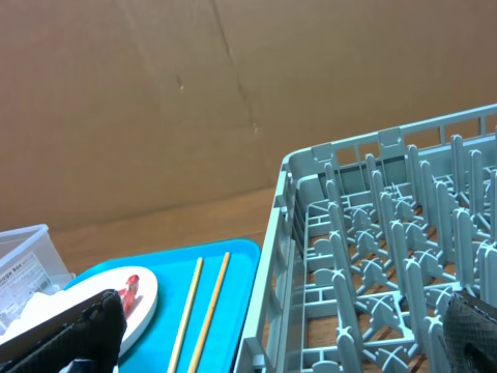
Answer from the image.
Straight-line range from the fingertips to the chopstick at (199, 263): thirty-nine centimetres.
